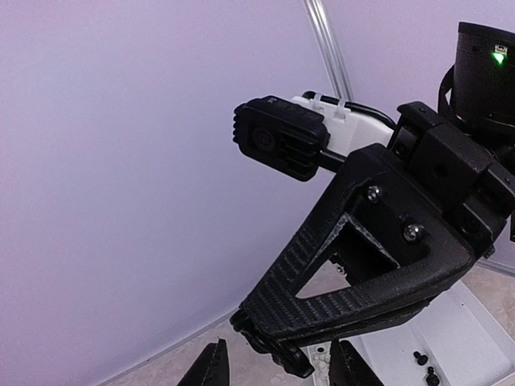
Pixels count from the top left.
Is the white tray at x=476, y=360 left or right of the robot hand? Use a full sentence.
Relative to the gripper, the white tray is on the right.
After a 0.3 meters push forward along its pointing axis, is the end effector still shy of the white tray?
nope
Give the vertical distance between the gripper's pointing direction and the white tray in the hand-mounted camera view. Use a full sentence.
Aligning the fingers with the white tray, as seen in the wrist camera, takes a vertical move of 0.235 meters down.
